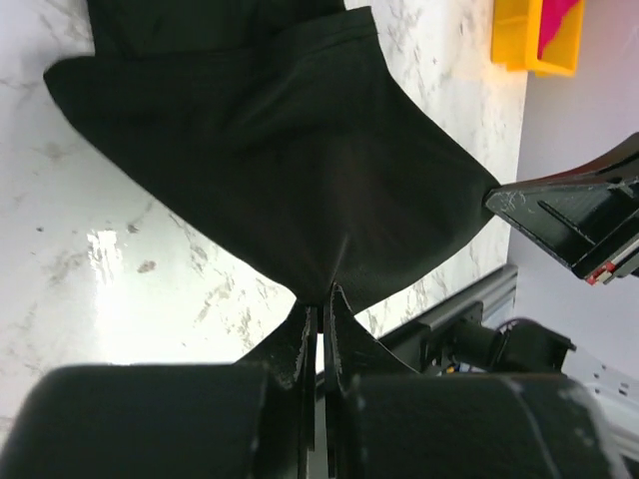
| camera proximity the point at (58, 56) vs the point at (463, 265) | The point at (58, 56). |
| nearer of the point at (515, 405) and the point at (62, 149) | The point at (515, 405). |
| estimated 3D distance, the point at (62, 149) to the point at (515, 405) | 23 centimetres. |
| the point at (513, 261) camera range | 82 centimetres. |
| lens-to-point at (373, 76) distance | 31 centimetres. |
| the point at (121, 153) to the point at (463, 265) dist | 52 centimetres. |
